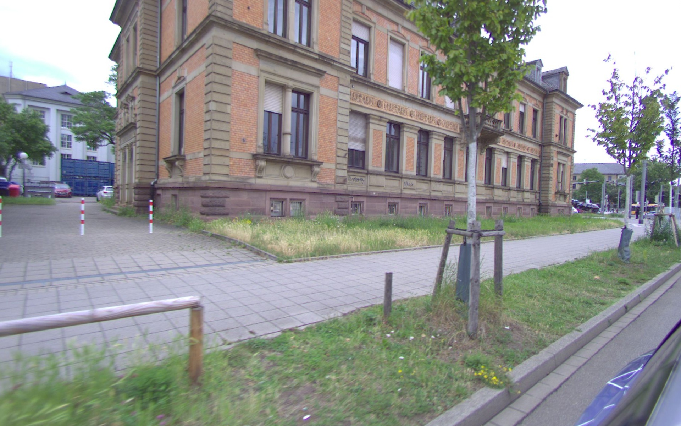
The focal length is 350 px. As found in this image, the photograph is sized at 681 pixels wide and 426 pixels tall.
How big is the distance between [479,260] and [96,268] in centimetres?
781

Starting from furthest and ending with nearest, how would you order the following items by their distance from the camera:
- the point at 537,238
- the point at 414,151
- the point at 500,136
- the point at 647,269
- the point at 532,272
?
the point at 500,136 → the point at 414,151 → the point at 537,238 → the point at 647,269 → the point at 532,272

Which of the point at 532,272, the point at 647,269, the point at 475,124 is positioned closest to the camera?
the point at 475,124

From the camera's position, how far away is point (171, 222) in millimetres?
13239

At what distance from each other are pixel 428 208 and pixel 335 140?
816cm

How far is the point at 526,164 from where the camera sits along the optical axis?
28928 mm

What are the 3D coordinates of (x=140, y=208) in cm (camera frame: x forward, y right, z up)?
(1614, -896, 0)

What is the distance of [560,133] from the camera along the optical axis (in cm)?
3138

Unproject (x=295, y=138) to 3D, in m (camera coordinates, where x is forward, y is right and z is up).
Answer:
(14.10, -1.63, 2.69)

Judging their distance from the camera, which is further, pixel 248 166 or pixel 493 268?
pixel 248 166

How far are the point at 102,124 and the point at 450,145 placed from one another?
3629 centimetres

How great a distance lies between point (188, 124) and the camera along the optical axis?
43.5 feet

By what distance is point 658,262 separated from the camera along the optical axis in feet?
31.0

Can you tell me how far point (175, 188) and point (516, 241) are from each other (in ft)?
43.5

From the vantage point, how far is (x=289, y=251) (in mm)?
7622

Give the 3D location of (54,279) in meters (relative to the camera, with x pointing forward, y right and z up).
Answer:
(5.09, -4.07, -0.98)

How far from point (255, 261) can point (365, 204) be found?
10552 millimetres

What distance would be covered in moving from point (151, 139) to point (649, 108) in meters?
18.2

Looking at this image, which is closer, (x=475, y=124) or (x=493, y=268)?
(x=475, y=124)

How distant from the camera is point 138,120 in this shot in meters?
16.4

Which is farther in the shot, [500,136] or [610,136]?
[500,136]

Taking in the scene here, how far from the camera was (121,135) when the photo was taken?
756 inches

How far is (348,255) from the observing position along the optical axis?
8163 millimetres
